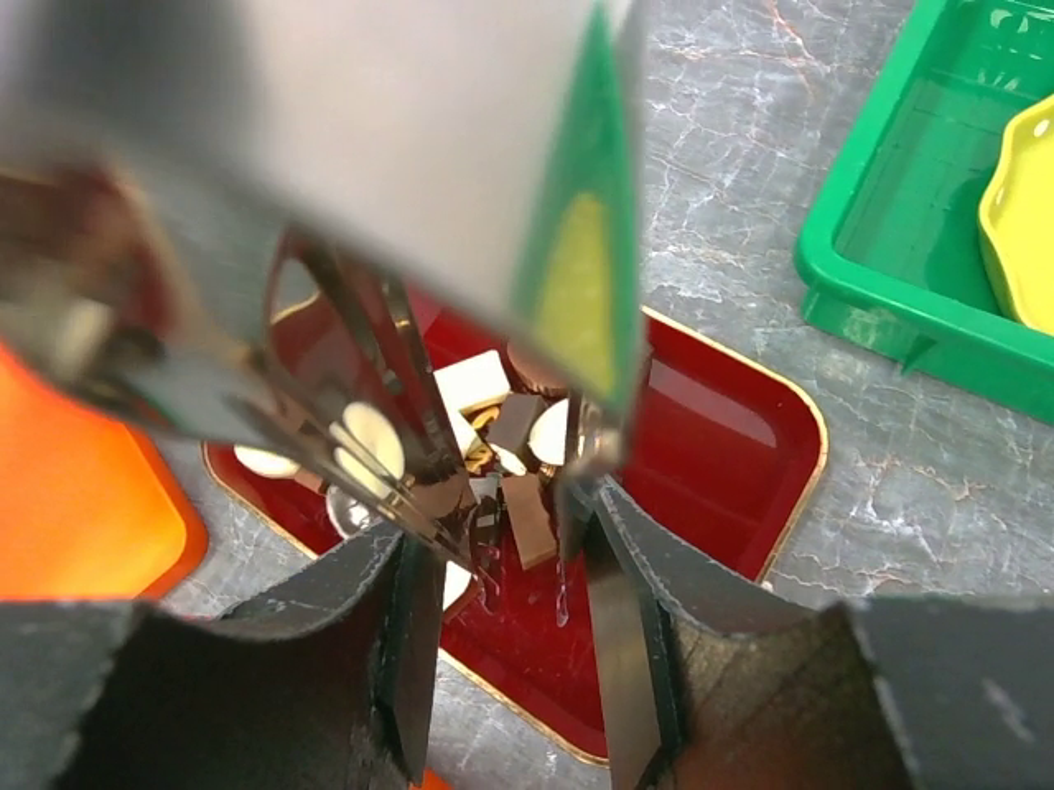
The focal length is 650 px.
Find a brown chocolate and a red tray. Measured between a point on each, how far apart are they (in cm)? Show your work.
Brown chocolate: pixel (529, 517), depth ≈ 26.4 cm
Red tray: pixel (730, 451), depth ≈ 27.5 cm
Offset in the image plane ≈ 9.0 cm
Depth offset = 27.5 - 26.4 = 1.1 cm
Total distance = √(offset in the image plane² + depth offset²) = √(9.0² + 1.1²) = 9.1 cm
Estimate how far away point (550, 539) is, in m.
0.264
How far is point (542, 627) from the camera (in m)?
0.261
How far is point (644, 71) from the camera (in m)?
0.351
